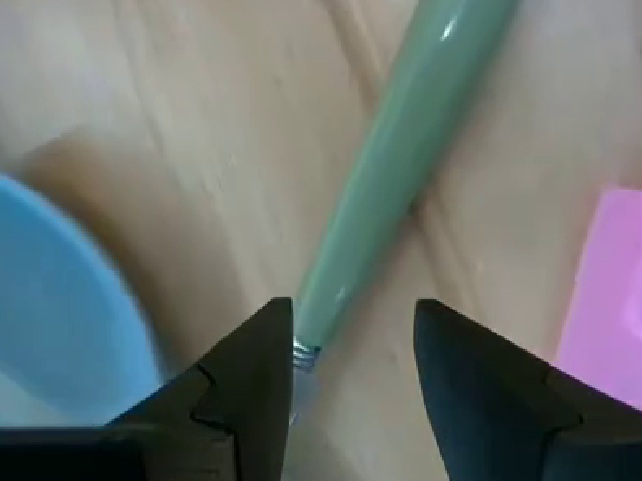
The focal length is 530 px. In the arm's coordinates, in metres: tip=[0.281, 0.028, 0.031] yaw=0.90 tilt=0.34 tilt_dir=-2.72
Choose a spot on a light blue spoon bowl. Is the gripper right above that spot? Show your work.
Light blue spoon bowl: pixel (26, 280)
Going straight down, the gripper lands at: (379, 282)
Error right in the picture ≈ -0.098 m
Error up in the picture ≈ -0.004 m
Picture right, in the arm's axes = (cos(yaw), sin(yaw)) = (cos(0.90), sin(0.90)) = (0.622, 0.783)
Picture up, in the arm's axes = (-sin(yaw), cos(yaw)) = (-0.783, 0.622)
Move = error right × picture right + error up × picture up = -0.098 × (0.622, 0.783) + (-0.004) × (-0.783, 0.622) = (-0.058, -0.079) m
Target = tip + move = (0.281, 0.028) + (-0.058, -0.079) = (0.223, -0.051) m
Length of the move = √((-0.058)² + (-0.079)²) = 0.098 m
Lined up (within 0.02 m)? 0.098 ≥ 0.02, so no
